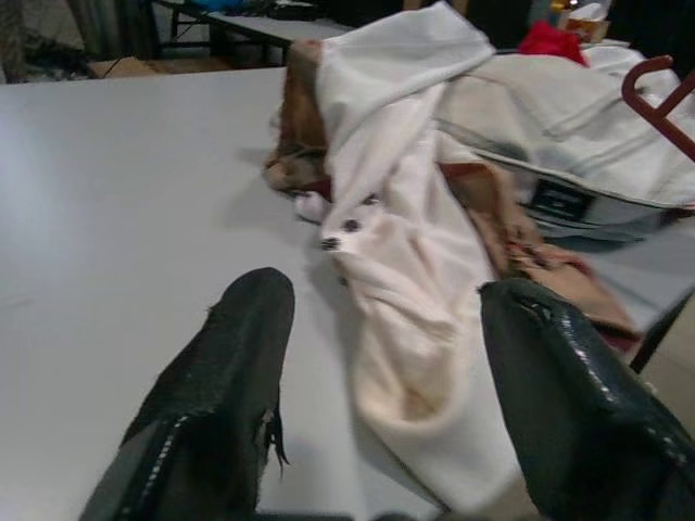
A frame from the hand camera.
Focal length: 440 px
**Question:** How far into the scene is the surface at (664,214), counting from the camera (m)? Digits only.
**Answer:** 0.301

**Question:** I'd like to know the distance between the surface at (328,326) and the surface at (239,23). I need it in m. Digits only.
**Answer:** 1.135

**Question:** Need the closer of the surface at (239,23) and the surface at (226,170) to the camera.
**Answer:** surface at (226,170)

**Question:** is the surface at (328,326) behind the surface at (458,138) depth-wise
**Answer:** no

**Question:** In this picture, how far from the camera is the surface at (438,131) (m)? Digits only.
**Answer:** 0.325

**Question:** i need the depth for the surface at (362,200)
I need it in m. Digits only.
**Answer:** 0.269

